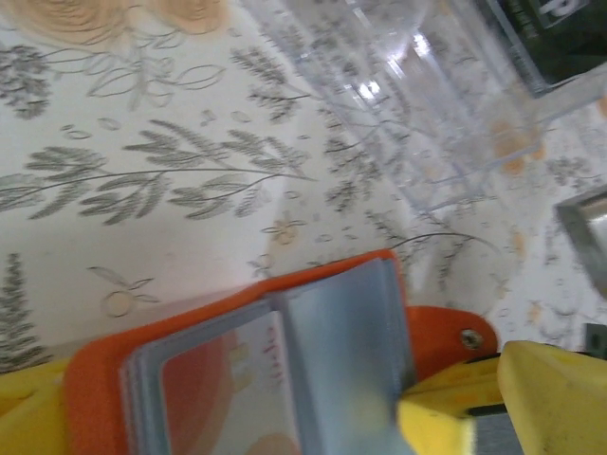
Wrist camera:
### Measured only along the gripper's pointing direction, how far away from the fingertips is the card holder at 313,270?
The card holder at 313,270: 6.2 centimetres.

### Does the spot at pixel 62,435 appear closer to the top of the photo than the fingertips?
No.

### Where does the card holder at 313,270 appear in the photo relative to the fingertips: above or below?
The card holder at 313,270 appears above the fingertips in the photo.

